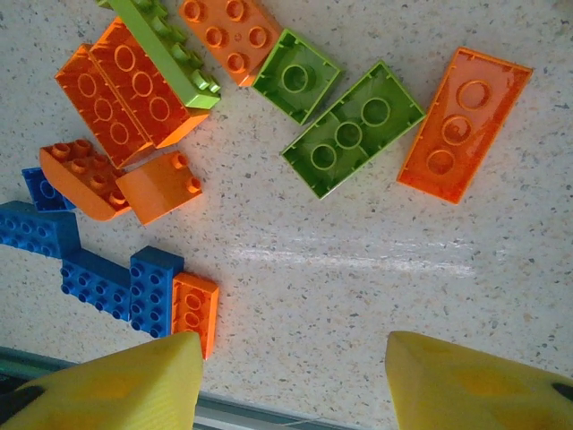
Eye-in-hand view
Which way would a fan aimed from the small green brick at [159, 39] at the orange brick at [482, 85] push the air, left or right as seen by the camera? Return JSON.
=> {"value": "right"}
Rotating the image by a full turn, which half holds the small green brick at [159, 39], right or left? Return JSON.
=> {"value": "left"}
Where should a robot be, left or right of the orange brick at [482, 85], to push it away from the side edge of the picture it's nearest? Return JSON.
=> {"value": "right"}
